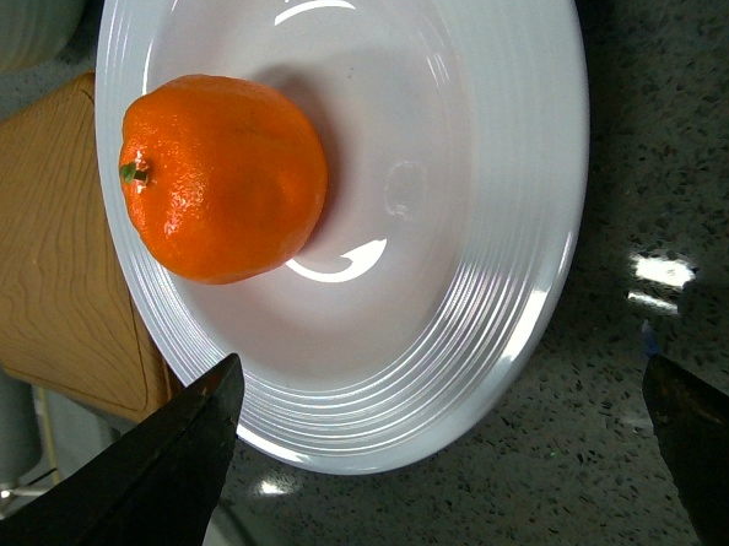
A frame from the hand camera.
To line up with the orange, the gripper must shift left.
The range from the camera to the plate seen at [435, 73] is 5.9 inches.
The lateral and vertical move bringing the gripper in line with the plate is 0.2 inches right and 1.7 inches up.
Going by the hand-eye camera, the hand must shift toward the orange up.
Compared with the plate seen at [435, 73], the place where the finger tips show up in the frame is lower.
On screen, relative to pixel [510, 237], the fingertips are lower.
